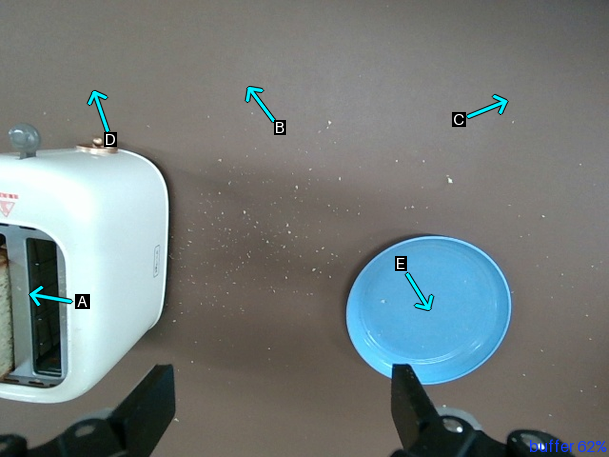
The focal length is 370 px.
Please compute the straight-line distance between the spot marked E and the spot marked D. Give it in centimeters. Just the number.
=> 47.2
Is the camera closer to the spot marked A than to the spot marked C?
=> yes
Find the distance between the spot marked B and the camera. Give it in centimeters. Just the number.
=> 40.9
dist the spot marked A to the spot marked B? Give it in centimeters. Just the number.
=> 29.0
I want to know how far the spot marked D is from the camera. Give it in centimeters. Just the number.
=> 41.5
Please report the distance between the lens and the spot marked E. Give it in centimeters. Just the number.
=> 46.3
